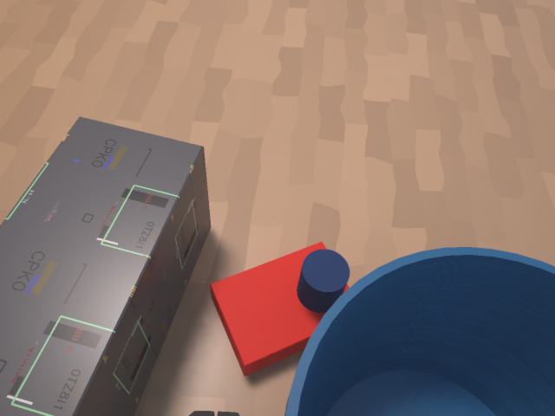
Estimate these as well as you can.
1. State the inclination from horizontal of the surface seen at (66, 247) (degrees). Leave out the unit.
0
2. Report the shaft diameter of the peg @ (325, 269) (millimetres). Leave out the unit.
26
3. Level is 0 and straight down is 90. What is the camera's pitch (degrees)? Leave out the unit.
55
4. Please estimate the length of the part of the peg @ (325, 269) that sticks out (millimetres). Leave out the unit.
27
